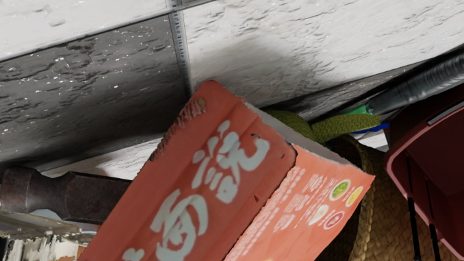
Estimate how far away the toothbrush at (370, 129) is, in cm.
77.8
